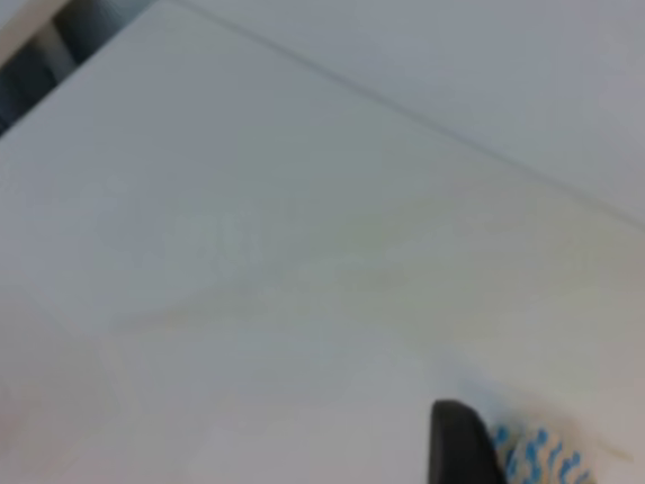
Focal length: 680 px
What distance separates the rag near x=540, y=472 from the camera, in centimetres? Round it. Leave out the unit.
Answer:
42
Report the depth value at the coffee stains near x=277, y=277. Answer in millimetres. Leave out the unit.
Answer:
505
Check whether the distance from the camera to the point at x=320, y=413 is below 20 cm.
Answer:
no
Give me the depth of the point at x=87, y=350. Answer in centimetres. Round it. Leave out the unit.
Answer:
48
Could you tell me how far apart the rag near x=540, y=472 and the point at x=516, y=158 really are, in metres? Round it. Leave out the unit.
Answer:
0.24
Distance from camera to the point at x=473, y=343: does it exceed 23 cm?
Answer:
yes
